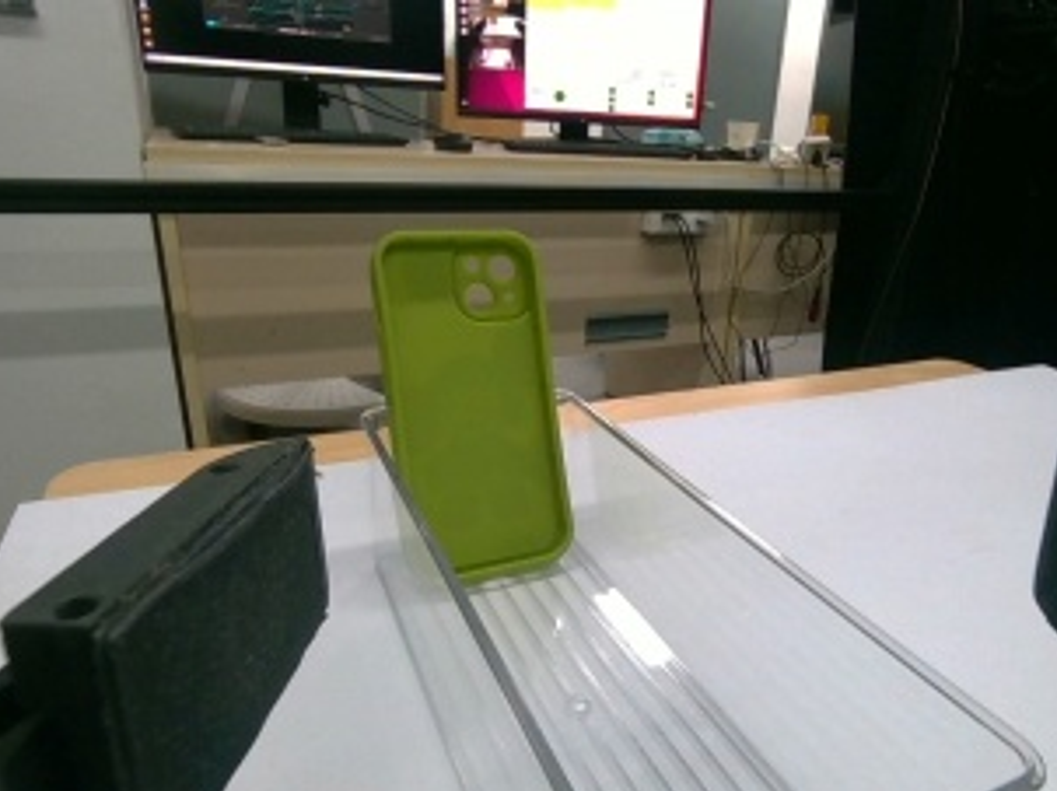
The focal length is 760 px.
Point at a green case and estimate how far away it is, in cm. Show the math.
Pixel: (456, 285)
Edge pixels: (449, 233), (494, 577)
Span in pixels = √((494 − 449)² + (577 − 233)²) = 347 px
Real span ≈ 15.4 cm
Depth = focal length × real span / span in pixels = 760 × 15.4 / 347 = 33.7 cm
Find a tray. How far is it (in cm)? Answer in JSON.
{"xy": [670, 694], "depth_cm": 27.9}
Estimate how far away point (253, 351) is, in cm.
141.8
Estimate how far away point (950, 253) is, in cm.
157.6
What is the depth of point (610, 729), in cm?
26.1
